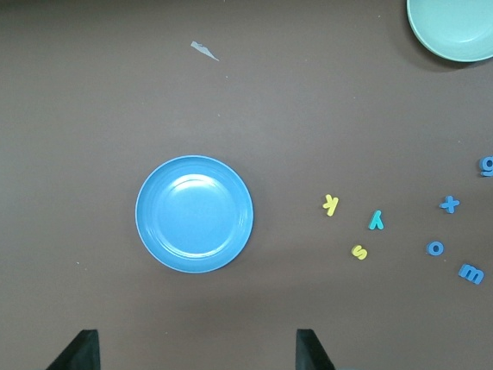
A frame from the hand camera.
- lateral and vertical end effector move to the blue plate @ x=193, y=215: 0.04 m left / 0.02 m up
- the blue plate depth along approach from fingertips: 0.41 m
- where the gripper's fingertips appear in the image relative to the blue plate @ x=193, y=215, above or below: below
